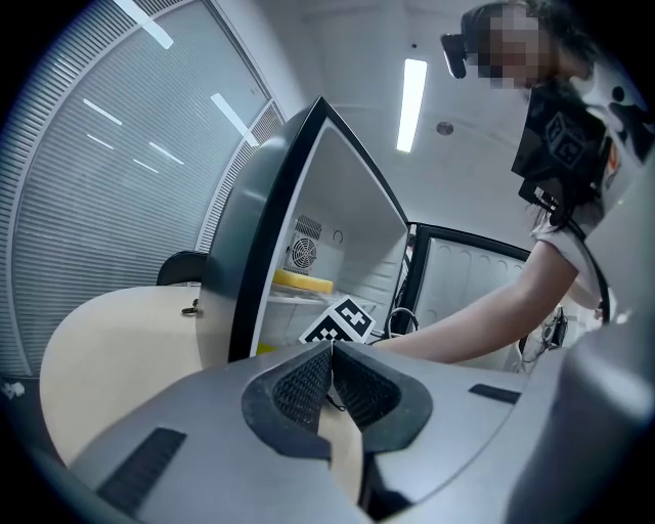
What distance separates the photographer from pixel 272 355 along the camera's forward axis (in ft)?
0.27

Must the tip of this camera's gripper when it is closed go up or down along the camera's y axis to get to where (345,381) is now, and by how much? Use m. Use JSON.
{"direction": "down", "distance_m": 0.024}

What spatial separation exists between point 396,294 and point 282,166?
39.4 centimetres

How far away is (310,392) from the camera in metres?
0.08

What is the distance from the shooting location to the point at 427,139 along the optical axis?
6.236 ft

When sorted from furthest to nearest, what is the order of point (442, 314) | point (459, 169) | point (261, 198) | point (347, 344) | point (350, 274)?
1. point (459, 169)
2. point (350, 274)
3. point (442, 314)
4. point (261, 198)
5. point (347, 344)

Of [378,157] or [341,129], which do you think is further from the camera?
[378,157]

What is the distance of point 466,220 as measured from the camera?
7.069ft

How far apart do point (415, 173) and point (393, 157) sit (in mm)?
521

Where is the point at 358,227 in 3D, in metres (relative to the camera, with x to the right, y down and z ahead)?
(0.094, -0.110, 0.471)

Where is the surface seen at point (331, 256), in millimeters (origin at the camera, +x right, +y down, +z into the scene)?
(7, -21, 488)

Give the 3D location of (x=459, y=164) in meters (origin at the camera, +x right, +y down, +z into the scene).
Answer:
(2.375, -1.806, 2.034)

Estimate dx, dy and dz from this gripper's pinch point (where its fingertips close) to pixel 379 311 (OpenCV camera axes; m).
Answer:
(0.134, 0.084, 0.304)

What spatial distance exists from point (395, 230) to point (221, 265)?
0.42m

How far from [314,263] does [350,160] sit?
29.0cm

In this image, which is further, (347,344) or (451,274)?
(451,274)

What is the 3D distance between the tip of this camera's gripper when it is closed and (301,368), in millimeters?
44

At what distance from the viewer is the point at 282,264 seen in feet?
1.22

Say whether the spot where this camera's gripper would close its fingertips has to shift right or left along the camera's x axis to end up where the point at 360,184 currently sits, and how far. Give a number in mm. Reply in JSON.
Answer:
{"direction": "right", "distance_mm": 52}

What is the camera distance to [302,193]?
33.6 centimetres

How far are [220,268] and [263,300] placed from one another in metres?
0.11

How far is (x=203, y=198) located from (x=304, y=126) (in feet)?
3.51

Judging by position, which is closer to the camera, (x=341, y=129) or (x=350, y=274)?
(x=341, y=129)

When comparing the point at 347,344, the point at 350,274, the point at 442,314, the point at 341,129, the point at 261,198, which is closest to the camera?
the point at 347,344

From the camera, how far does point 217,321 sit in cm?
16.1

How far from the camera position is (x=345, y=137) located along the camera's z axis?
17.8 cm

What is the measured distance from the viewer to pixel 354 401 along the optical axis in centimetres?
7.6
